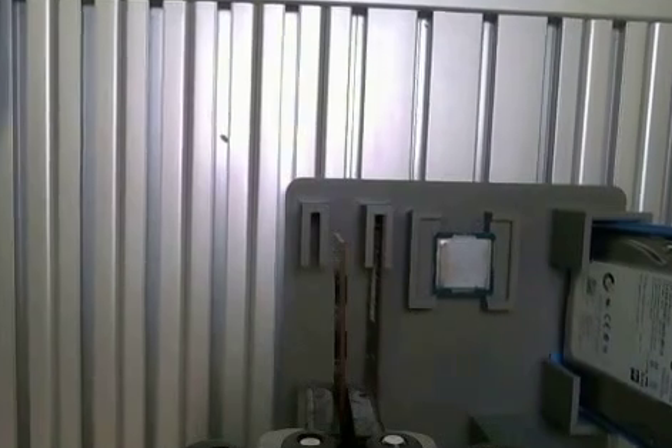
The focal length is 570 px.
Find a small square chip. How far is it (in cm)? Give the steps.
Pixel: (464, 266)
Opposite edges: (463, 234), (463, 293)
Size in the image = 293 - 234 = 59 px
Physical size: about 3.4 cm
Depth = focal length * physical size / size in the image = 570 * 3.4 / 59 = 32.8 cm
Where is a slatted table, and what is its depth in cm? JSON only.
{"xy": [126, 183], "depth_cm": 33.7}
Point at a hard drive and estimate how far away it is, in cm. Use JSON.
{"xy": [652, 333], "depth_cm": 26.2}
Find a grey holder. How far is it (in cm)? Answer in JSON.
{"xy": [438, 370], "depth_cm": 34.3}
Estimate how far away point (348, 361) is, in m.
0.34
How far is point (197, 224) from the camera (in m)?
0.34
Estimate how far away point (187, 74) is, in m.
0.33
